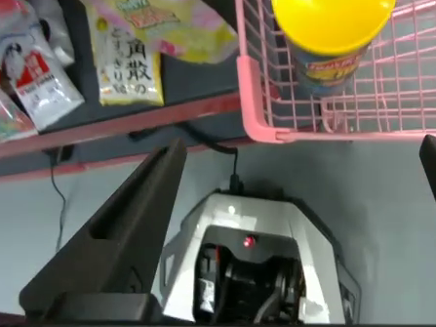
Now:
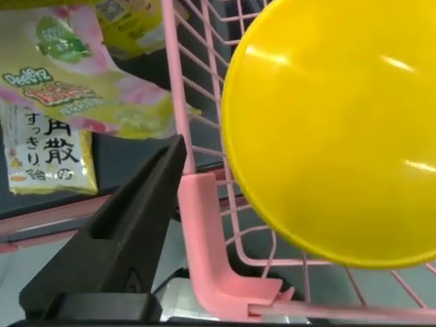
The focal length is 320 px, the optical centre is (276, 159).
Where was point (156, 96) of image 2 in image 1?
[216, 22]
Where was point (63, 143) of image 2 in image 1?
[140, 64]
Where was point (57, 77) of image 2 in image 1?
[152, 3]
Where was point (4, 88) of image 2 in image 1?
[114, 12]
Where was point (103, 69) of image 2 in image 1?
out of view
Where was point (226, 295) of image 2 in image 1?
[264, 126]
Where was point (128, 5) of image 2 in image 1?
out of view
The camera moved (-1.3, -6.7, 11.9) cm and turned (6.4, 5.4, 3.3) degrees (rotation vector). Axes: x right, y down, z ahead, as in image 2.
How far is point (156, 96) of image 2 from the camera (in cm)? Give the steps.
In image 1: (216, 22)
Lens distortion: small
Corrected for the turn = (216, 22) rotated by (-6.4, -5.4, -3.3) degrees = (180, 64)
Disparity in y = 64 - 96 = -32 px
Pixels from centre = 64 - 159 = -95 px
Depth = (focal length * move down - pixels from centre * move ahead) / disparity = (320 * (-6.7) - (-95) * 11.9) / (-32) = (-2144 - (-1130.5)) / (-32) = -1013.5 / (-32) = 31.7 cm
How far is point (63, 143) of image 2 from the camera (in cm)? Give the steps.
In image 1: (140, 64)
Lens distortion: small
Corrected for the turn = (140, 64) rotated by (-6.4, -5.4, -3.3) degrees = (102, 107)
Disparity in x = 102 - 63 = 39 px
Pixels from centre = 102 - 276 = -174 px
Depth = (focal length * move right - pixels from centre * move ahead) / disparity = (320 * (-1.3) - (-174) * 11.9) / 39 = (-416 - (-2070.6)) / 39 = 1654.6 / 39 = 42.4 cm
